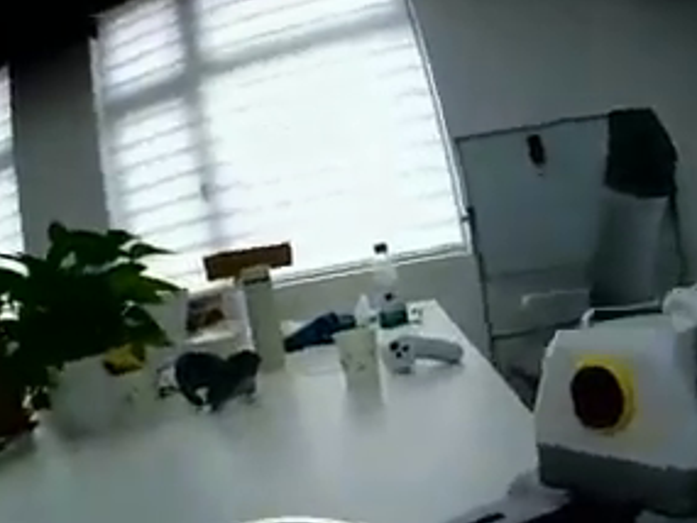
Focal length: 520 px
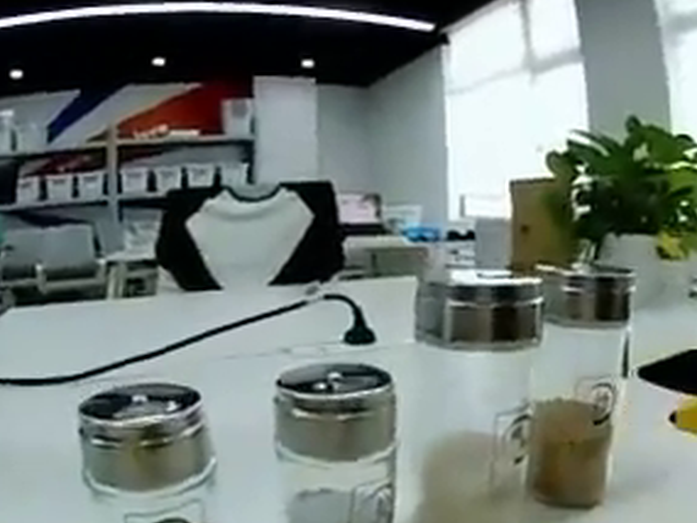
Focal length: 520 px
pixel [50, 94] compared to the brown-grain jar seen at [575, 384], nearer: the brown-grain jar seen at [575, 384]
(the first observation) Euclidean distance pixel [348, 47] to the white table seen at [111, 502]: 2.3 m
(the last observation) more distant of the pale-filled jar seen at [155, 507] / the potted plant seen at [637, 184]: the potted plant
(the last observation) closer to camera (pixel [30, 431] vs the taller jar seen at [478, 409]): the taller jar seen at [478, 409]
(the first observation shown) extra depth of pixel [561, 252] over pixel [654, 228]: 0.4 m
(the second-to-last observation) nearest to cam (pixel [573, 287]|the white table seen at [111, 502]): the white table seen at [111, 502]
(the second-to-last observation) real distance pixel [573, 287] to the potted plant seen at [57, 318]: 1.8 m
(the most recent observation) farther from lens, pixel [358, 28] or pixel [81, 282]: pixel [358, 28]
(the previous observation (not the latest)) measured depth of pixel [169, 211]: 2.5 m
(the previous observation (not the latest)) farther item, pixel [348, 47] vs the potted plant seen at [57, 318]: pixel [348, 47]
